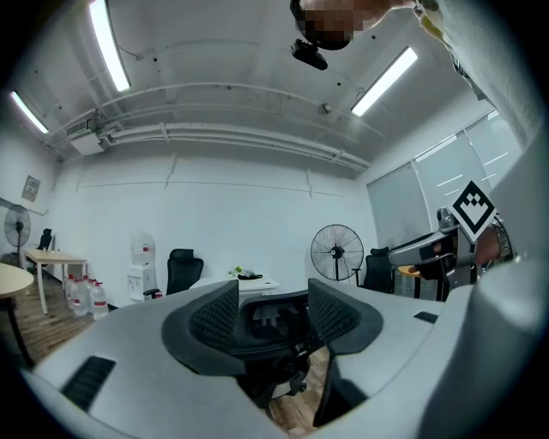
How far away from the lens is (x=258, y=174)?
247.4 centimetres

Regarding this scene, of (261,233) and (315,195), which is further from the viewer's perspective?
(315,195)

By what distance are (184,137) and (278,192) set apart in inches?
78.24

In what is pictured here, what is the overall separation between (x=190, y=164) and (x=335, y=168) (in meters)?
3.46

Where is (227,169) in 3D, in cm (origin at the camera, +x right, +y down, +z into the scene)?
(-90.6, -90.7, 231.7)

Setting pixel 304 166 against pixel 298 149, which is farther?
pixel 304 166

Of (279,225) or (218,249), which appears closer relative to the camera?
(218,249)

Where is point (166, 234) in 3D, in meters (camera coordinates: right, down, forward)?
(-1.722, 0.283, 1.708)

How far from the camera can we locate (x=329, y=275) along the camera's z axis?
2008 millimetres

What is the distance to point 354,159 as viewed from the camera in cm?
256.6

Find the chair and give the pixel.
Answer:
(272, 344)

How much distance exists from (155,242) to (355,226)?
403.7 cm

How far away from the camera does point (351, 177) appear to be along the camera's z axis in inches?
131.43

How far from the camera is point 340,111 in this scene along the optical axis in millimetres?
1789

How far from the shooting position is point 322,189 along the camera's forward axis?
2.84 m

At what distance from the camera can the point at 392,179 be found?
2.27m

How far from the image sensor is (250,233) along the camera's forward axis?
2109 mm

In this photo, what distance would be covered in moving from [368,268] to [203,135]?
160.63 inches
